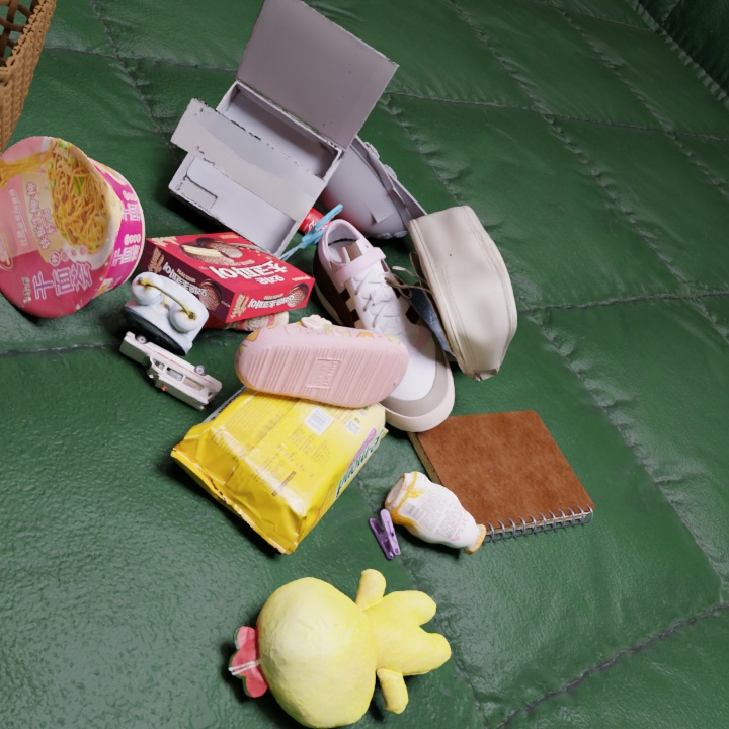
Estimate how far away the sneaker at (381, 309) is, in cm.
111.3
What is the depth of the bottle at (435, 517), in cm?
100.8
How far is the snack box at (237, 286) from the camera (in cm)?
106.4
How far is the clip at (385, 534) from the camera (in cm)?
98.3
